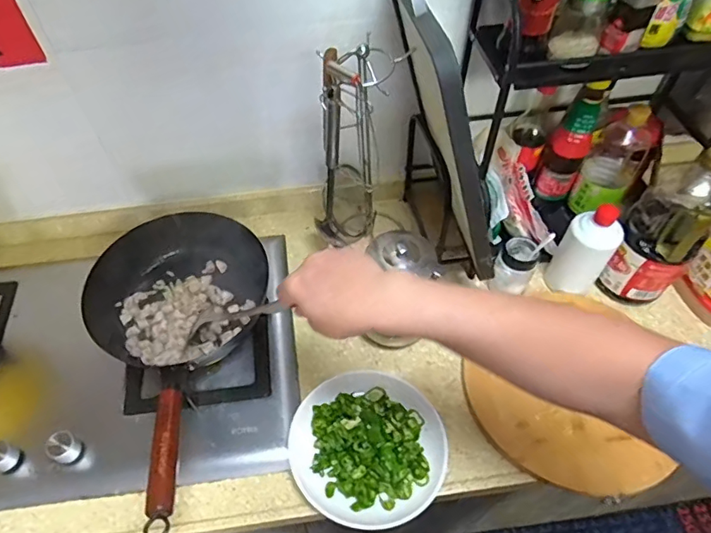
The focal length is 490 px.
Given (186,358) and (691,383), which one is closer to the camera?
(691,383)

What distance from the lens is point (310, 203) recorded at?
3.183 ft

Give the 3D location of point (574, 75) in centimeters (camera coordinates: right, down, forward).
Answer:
(29.5, -25.9, 69.3)

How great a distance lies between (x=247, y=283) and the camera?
2.537ft

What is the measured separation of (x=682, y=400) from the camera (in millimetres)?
344

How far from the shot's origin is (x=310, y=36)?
0.77 meters

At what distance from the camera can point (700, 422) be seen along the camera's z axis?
0.33 metres

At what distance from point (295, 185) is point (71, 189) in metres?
0.41

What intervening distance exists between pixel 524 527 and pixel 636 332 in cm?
114.6

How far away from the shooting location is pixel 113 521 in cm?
65.1

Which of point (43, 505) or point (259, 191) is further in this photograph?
point (259, 191)

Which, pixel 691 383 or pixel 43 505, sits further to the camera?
pixel 43 505

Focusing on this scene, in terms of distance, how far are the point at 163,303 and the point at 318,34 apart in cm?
48.8

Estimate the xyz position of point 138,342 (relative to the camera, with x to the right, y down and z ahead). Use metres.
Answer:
(-0.333, 0.116, 0.730)

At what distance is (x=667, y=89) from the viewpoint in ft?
2.96

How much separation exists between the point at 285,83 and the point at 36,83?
39.6cm

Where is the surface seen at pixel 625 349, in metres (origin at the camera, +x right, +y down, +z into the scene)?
(0.213, 0.066, 0.405)

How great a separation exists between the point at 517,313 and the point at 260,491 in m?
0.47

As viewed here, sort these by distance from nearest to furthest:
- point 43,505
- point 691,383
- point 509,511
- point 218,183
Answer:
1. point 691,383
2. point 43,505
3. point 218,183
4. point 509,511

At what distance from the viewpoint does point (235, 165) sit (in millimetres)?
932

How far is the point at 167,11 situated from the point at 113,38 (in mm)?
96

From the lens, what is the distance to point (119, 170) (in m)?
0.87

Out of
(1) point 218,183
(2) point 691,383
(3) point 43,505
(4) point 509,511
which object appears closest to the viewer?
(2) point 691,383
